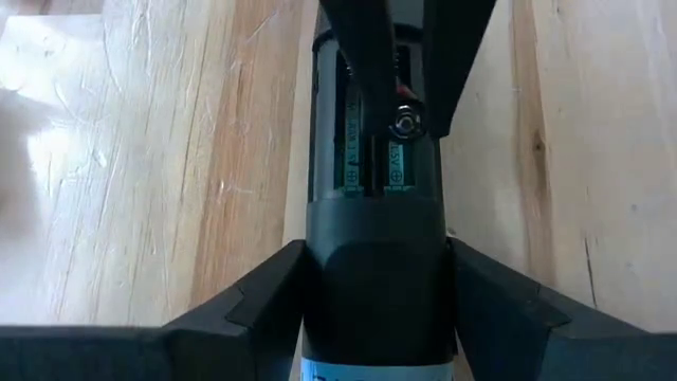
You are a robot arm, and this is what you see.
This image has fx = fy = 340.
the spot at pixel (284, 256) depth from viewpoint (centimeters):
9
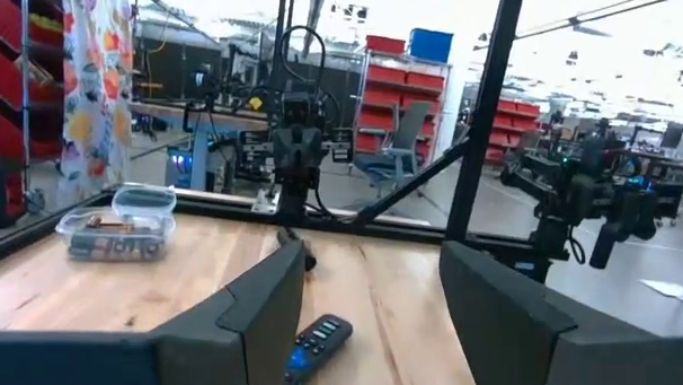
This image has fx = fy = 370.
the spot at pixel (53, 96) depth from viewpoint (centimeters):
219
